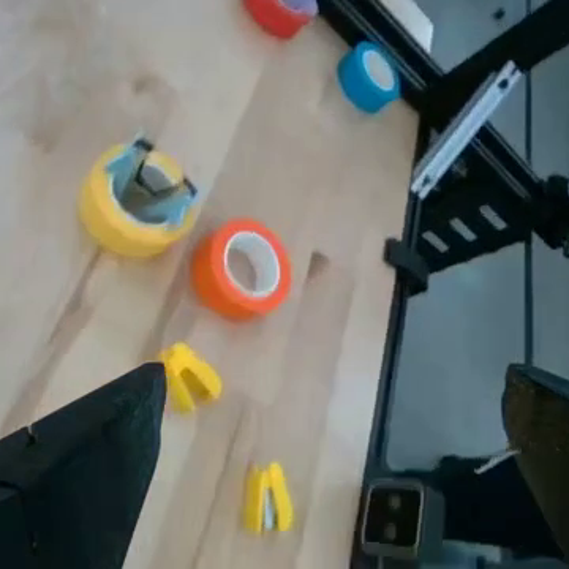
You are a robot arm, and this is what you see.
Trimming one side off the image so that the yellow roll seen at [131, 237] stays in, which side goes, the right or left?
right
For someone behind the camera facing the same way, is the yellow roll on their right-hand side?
no
